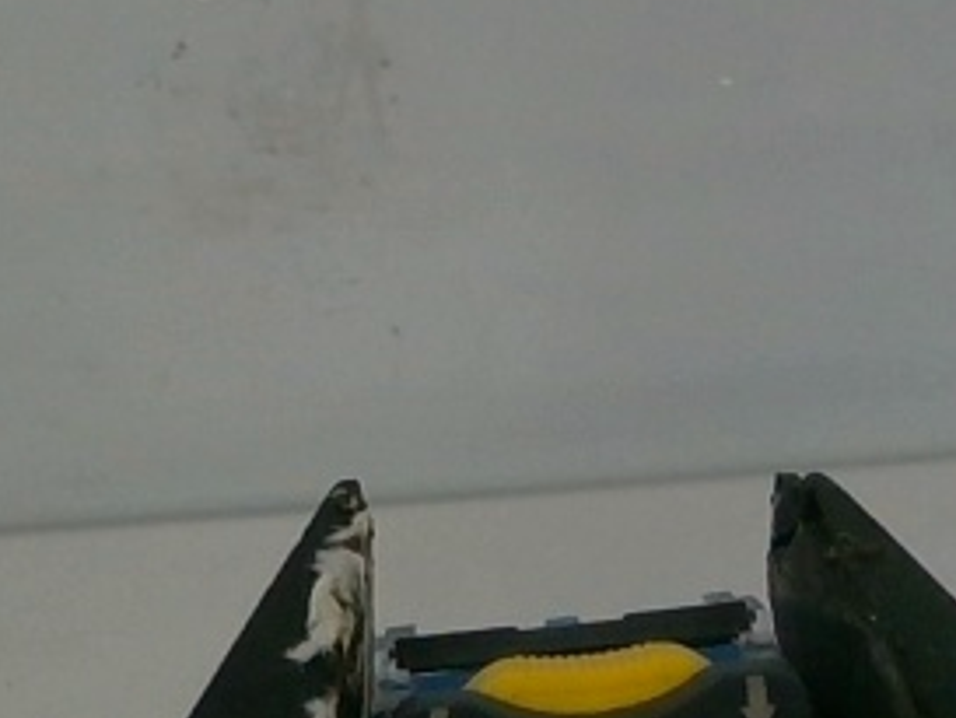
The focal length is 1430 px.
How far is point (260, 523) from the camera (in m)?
0.566
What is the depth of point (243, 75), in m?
0.543
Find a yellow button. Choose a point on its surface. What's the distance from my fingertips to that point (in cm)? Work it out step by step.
Where the fingertips would meet: pixel (583, 536), depth ≈ 10.0 cm
Yellow button: pixel (611, 681), depth ≈ 8.7 cm
Ahead = object depth − fingertip depth = 8.7 − 10.0 = -1.3 cm
Right of the fingertips ≈ 0.1 cm
Down from the fingertips ≈ 0.6 cm
Distance = √(ahead² + right² + down²) = √((-1.3)² + 0.1² + 0.6²) = 1.4 cm
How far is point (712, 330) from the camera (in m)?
0.576
